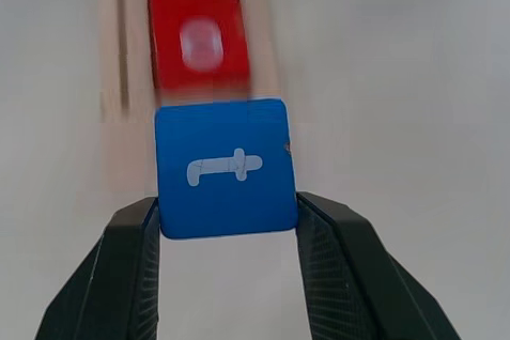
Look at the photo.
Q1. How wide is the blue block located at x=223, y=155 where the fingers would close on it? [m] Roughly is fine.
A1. approx. 0.03 metres

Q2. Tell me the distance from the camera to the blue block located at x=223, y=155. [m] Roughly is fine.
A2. approx. 0.10 metres

